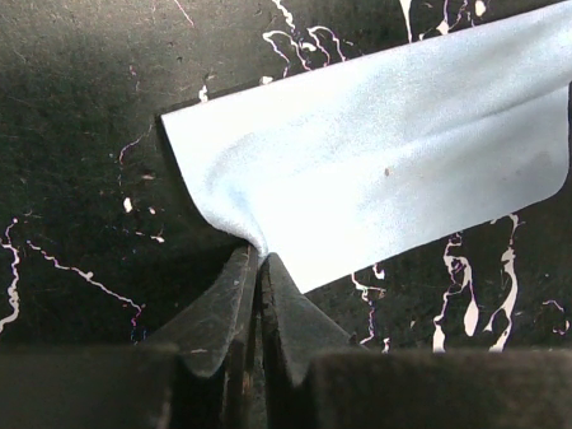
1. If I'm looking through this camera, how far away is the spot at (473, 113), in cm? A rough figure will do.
16
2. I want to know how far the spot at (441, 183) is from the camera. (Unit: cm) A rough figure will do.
17
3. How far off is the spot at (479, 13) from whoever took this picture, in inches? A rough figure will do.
6
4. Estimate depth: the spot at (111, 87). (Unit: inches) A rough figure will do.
5
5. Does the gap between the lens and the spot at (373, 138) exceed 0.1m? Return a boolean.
True
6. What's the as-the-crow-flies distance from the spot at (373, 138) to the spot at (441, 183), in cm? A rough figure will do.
3
